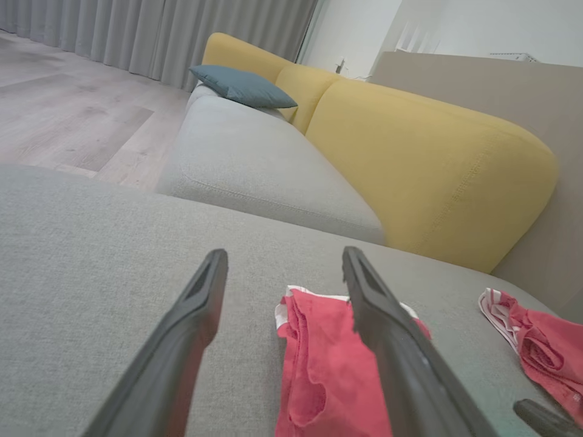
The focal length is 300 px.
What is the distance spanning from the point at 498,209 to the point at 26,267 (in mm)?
859

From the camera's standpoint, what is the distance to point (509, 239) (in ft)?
2.540

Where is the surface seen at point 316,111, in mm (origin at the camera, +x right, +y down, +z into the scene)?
(130, -569, 1603)

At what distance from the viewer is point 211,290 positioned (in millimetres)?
84

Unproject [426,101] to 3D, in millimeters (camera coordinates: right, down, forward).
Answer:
(411, -360, 926)

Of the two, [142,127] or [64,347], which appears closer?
[64,347]

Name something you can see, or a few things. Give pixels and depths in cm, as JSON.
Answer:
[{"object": "yellow backrest", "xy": [429, 164], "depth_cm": 76.0}, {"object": "blue pillow", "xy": [243, 87], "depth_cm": 159.3}]

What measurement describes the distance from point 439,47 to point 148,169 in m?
1.718

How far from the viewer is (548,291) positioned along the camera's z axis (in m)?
0.715

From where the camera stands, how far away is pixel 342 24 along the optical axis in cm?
242.2

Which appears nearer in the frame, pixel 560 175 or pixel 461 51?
pixel 560 175

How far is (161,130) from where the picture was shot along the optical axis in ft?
6.093

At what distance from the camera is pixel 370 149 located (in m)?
1.022

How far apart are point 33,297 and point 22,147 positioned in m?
1.236

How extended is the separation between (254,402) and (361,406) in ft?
0.239

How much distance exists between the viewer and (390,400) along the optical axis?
0.219 ft

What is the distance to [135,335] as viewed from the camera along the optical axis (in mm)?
208

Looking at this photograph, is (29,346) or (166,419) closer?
(166,419)
